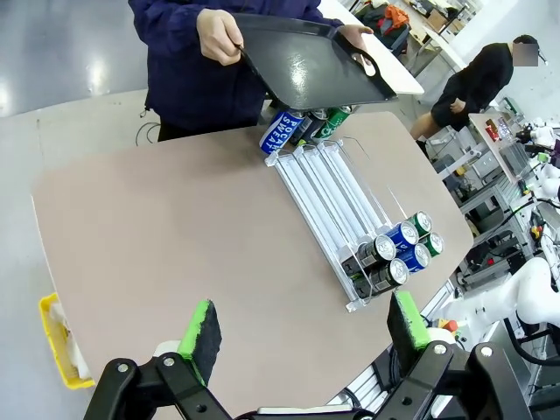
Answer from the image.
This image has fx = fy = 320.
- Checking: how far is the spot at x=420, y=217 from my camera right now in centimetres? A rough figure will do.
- Around 65 centimetres.
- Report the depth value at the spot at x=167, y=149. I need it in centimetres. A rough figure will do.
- 60 centimetres from the camera.
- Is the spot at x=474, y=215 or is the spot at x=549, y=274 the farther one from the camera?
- The spot at x=474, y=215 is farther.
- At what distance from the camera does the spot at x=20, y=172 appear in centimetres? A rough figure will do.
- Looks like 118 centimetres.
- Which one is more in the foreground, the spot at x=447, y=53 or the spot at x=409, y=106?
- The spot at x=447, y=53 is closer to the camera.
